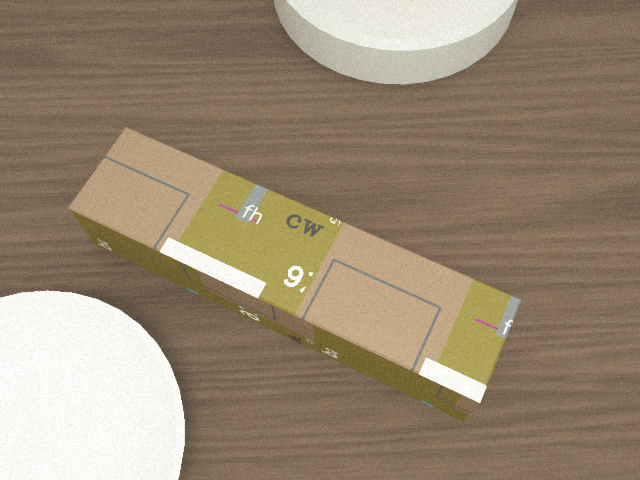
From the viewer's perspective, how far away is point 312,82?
1.267ft

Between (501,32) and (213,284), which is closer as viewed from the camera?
(213,284)

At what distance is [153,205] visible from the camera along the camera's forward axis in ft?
1.021

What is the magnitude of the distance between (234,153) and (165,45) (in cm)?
8.2

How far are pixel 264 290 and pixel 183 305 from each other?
2.27 inches

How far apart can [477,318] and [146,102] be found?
0.210m

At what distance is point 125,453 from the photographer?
0.990ft

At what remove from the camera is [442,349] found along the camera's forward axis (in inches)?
11.13

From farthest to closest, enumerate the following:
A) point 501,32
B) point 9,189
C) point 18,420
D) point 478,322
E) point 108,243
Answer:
point 501,32, point 9,189, point 108,243, point 18,420, point 478,322

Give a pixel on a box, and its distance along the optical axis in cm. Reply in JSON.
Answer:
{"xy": [298, 272], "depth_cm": 29.7}

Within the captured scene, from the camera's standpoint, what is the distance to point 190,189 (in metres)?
0.314

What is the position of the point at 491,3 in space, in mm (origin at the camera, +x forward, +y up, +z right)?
(362, 119, 87)

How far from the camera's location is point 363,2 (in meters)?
0.364

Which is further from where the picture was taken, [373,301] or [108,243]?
[108,243]

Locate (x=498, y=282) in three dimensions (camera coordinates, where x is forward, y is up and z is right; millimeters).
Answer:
(337, -20, 84)

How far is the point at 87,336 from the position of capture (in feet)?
1.027

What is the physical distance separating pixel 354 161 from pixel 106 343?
0.489 feet

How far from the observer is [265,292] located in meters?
0.294
